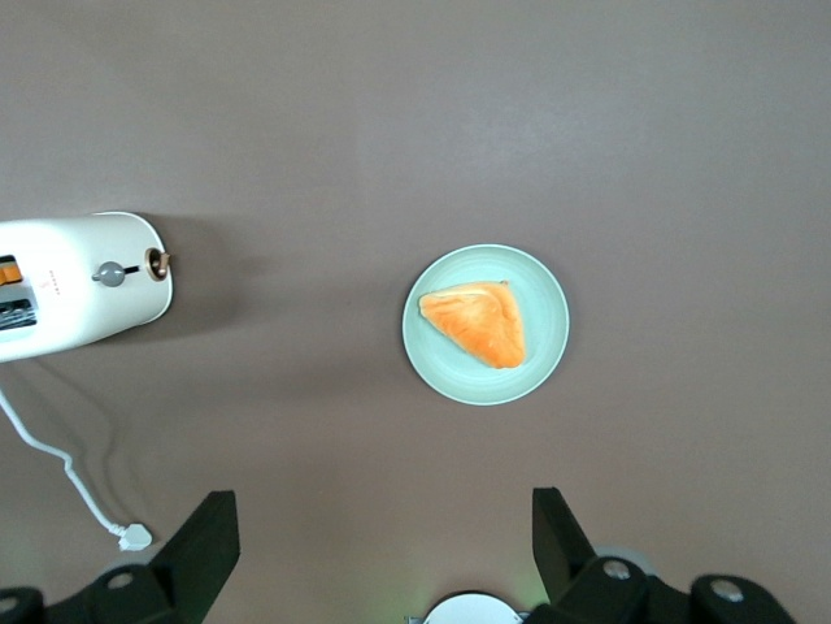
Query: What is the forward (approach-axis) distance from the jaw tips to the white toaster? Use a full sentence.
Result: Along where the gripper points, the separation between its tips and the white toaster is 31.3 cm.
Query: From the wrist camera, does the white toaster show up left or right of the gripper? Use a full sentence.
Result: The side of the gripper that the white toaster is on is the left.
Query: Seen from my wrist camera, is the toaster button above or below my line, and how far? Use a full sentence.
Result: In the eye-in-hand camera, the up/down gap between the gripper's aim and the toaster button is 4.9 cm up.
Query: Determine whether the orange pastry is within 20 cm of the end-effector fingertips. Yes or no?
Result: No.
Query: Compute the lateral displacement of the toaster button from the center of the fingertips. Use a full sentence.
Result: The left-right offset of the toaster button with respect to the end effector is 29.0 cm to the left.
